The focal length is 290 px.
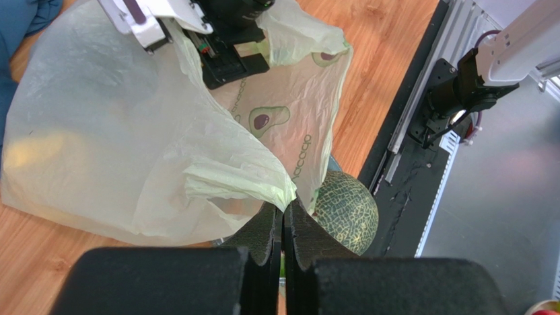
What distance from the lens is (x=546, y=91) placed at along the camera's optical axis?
2.286ft

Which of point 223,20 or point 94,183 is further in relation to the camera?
point 94,183

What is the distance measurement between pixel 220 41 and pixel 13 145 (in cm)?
24.1

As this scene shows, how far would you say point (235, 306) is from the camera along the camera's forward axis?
0.101 ft

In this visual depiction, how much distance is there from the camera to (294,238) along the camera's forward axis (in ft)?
0.280

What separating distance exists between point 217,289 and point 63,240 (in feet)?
1.325

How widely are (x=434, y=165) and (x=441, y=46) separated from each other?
263 millimetres

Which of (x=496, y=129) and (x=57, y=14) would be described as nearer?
(x=57, y=14)

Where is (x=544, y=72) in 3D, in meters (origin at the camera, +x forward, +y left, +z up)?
(0.695, -0.651, 0.208)

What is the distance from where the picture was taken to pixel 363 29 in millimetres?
545

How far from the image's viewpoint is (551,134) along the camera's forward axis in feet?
2.199

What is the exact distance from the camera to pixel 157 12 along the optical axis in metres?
0.210

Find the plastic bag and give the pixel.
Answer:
(116, 144)

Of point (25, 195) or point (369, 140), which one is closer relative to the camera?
point (25, 195)

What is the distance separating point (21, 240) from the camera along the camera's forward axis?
328 mm

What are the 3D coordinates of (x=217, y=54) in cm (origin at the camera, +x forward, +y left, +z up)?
(26.6, 5.7, 9.4)

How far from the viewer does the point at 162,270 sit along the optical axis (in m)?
0.032

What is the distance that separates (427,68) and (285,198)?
57.2cm
